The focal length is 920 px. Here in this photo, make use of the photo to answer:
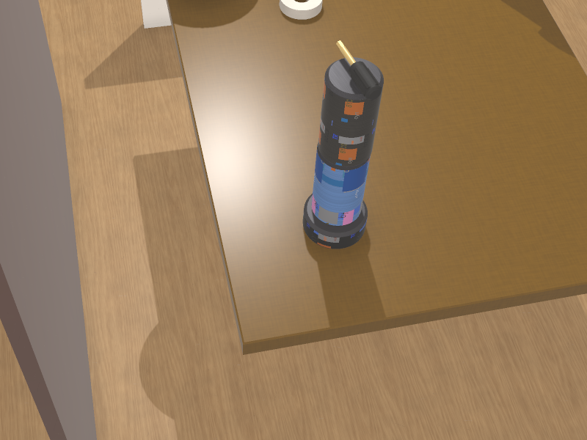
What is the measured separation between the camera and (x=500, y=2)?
5.036 feet

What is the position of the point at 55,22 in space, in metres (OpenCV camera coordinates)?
(-0.613, -0.509, 2.363)

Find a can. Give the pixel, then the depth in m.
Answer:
(338, 191), 1.135 m

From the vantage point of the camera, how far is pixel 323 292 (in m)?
1.18

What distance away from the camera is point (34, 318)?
3.504 ft

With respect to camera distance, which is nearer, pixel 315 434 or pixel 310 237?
pixel 310 237

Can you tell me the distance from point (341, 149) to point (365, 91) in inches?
4.10

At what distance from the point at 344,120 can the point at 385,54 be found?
0.45 meters

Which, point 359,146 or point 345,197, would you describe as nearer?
point 359,146

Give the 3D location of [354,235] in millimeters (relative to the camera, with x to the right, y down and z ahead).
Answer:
(79, 21, 1201)

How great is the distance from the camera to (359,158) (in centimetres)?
108.6

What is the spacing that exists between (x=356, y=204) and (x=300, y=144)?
194 millimetres

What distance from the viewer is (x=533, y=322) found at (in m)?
1.89

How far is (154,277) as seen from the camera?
1.91 meters

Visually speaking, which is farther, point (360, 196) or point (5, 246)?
point (360, 196)

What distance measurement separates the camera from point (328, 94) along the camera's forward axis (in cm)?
102.0

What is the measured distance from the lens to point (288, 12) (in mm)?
1484

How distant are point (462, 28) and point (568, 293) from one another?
50.3 centimetres
